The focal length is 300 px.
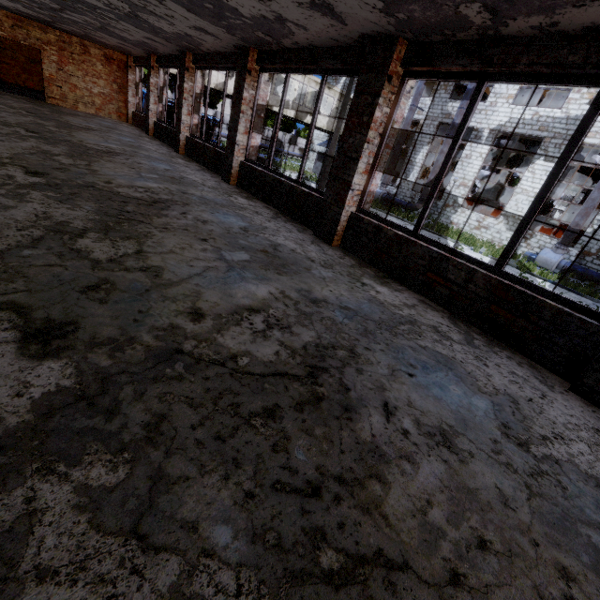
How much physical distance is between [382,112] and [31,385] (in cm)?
545

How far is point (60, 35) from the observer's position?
1448cm

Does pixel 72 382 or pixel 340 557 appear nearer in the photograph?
pixel 340 557

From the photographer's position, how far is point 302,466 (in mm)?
1645

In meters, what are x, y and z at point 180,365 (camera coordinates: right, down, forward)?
(-0.82, 0.45, 2.06)

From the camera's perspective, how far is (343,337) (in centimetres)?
293

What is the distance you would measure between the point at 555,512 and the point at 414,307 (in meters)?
2.60

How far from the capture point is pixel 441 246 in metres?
4.42

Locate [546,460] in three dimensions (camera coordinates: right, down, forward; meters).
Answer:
(1.79, 1.17, 2.18)

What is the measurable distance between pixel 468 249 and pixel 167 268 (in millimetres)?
18144

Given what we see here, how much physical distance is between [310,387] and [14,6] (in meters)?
18.5

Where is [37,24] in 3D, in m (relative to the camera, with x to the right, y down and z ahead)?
(-12.20, -12.77, 13.92)

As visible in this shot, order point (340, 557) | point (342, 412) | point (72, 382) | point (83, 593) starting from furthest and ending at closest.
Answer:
point (342, 412) → point (72, 382) → point (340, 557) → point (83, 593)

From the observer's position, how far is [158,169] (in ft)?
25.7

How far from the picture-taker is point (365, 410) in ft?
7.04

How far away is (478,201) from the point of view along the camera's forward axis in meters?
24.3

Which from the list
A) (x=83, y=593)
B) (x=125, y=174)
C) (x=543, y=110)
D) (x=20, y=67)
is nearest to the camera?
(x=83, y=593)

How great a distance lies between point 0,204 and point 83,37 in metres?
16.8

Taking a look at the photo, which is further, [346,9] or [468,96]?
[468,96]

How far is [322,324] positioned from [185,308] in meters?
1.31

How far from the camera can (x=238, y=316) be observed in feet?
9.09

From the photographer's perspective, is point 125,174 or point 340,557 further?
point 125,174

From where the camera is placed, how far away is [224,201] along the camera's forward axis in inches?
262
